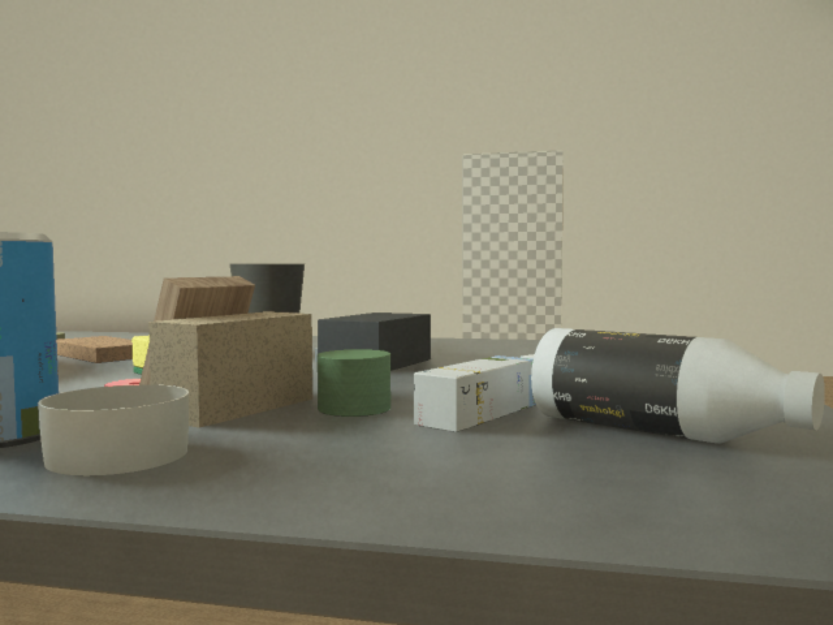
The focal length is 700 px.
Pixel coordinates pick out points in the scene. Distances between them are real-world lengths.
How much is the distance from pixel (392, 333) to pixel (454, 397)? 25.6 centimeters
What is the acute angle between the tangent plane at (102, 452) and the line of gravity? 4 deg
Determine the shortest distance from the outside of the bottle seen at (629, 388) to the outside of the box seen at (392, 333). 21.9 centimeters
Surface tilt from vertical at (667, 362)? 35 deg
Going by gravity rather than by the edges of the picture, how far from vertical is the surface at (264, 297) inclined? 7 deg
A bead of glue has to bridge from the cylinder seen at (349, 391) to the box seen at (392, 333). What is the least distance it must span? 13.0 centimeters
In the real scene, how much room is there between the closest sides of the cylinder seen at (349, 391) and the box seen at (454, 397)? 4.0 centimeters
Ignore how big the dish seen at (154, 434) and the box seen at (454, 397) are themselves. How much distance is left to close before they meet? 13.7 centimeters
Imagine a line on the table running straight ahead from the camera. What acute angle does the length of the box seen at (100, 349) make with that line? 48 deg
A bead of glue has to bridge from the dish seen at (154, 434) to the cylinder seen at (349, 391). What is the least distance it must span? 10.5 centimeters
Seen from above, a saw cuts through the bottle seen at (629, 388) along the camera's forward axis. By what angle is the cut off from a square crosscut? 41 deg
